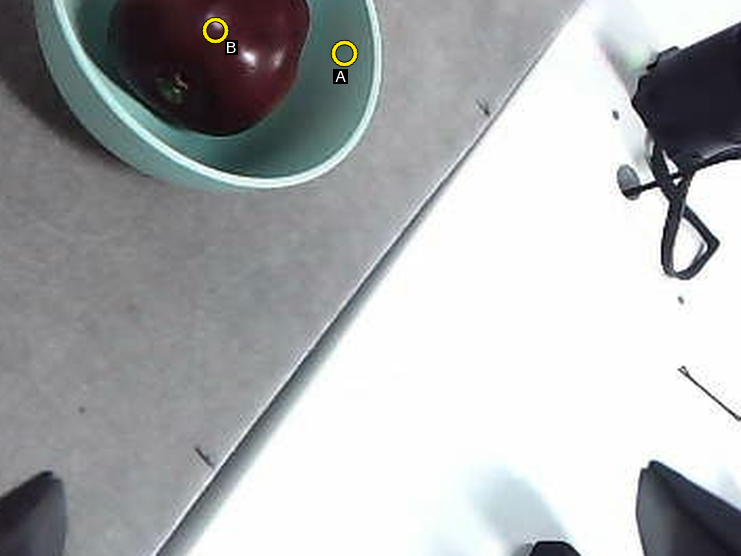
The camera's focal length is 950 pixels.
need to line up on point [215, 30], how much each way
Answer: 4.5 centimetres to the left and 3.4 centimetres up
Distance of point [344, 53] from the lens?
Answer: ~34.8 centimetres
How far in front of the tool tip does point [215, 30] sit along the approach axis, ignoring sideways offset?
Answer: ~20.8 centimetres
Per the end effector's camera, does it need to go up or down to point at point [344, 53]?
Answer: up
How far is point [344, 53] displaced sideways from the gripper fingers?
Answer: 0.5 centimetres to the left
